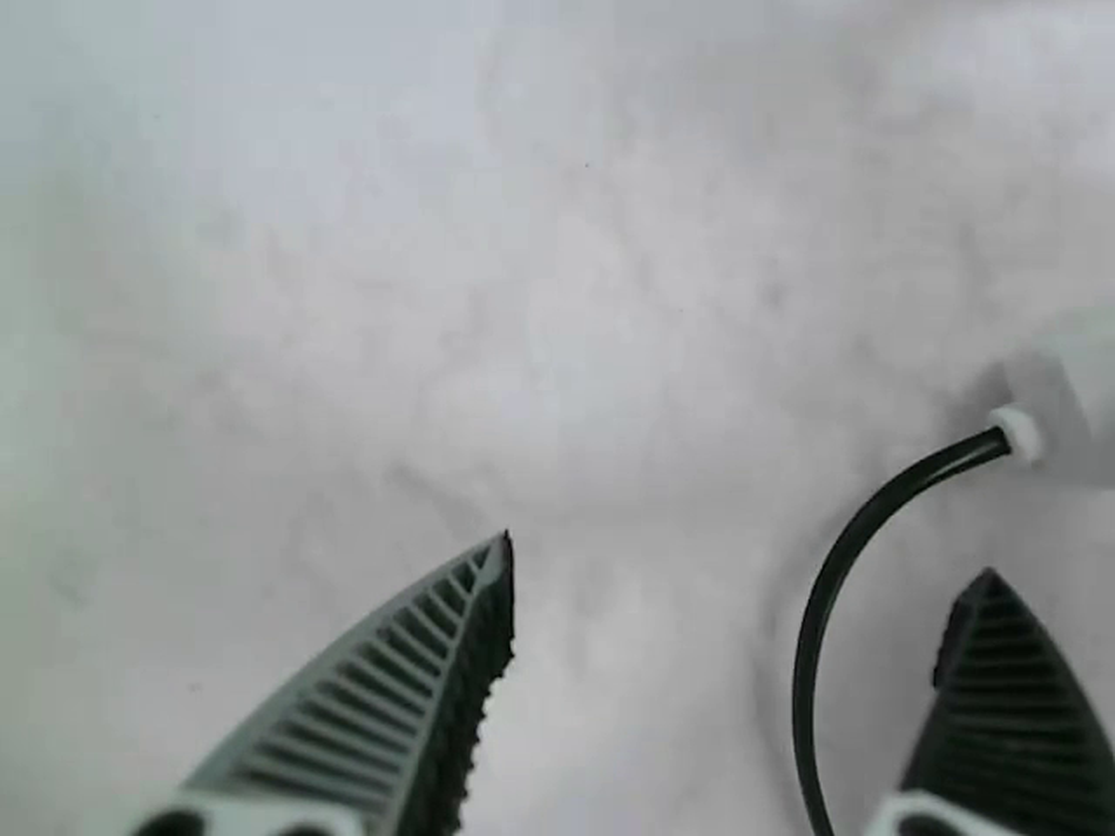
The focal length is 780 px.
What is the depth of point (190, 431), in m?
0.170
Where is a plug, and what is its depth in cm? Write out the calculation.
Position in the image: (1058, 418)
Edges: (1052, 328), (1052, 474)
Span in pixels = 474 - 328 = 146 px
True span: about 2.9 cm
Distance from the camera = focal length * true span / span in pixels = 780 * 2.9 / 146 = 15.5 cm
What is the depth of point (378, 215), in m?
0.168
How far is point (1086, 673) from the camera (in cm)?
15.2
